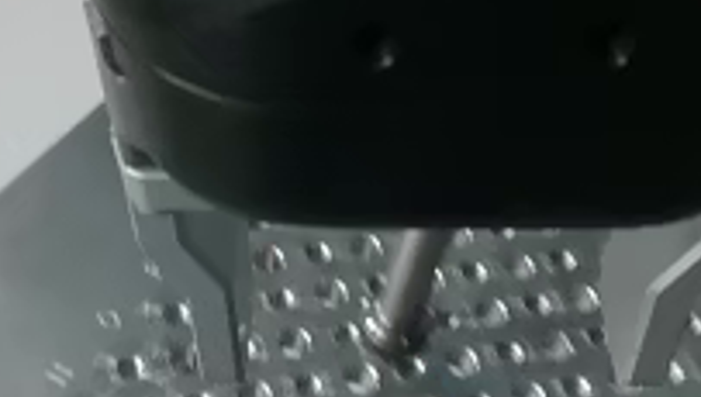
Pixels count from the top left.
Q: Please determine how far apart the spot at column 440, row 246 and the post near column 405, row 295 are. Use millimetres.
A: 20 mm
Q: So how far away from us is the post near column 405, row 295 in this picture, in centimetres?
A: 26.0 cm
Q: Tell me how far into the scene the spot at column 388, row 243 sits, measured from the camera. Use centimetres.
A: 29.7 cm
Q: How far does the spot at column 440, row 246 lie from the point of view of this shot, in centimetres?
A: 24.7 cm
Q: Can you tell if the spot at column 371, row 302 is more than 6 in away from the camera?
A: Yes
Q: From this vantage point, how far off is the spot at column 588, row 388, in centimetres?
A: 27.7 cm
